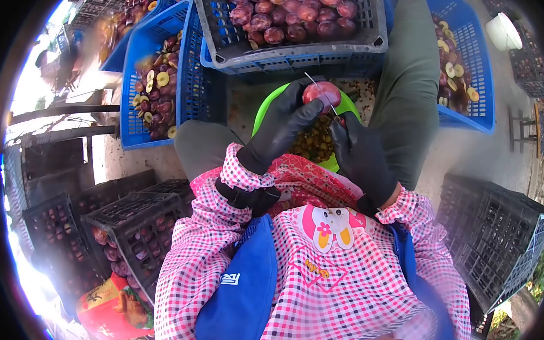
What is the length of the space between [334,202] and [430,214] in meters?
0.19

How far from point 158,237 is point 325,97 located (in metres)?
0.56

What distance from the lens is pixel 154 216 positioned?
0.46 meters

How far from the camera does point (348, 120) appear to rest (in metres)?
0.24

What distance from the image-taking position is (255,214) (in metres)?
0.34

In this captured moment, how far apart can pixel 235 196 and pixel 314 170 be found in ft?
0.67

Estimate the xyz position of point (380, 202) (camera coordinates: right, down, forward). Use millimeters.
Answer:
(167, 50, 250)

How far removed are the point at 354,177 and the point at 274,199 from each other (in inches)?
5.70

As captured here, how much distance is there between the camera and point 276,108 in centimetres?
24.5

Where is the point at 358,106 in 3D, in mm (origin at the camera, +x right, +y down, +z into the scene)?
(322, -245, 616)

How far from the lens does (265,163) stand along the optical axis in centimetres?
29.7

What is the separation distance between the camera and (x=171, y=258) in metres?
0.23

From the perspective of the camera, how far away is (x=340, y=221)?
26.9cm

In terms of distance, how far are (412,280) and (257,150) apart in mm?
278

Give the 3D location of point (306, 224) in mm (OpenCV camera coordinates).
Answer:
(52, 81, 268)

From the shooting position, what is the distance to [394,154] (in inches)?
10.31

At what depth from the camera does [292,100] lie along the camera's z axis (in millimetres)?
250

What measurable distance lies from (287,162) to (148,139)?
65.5 cm
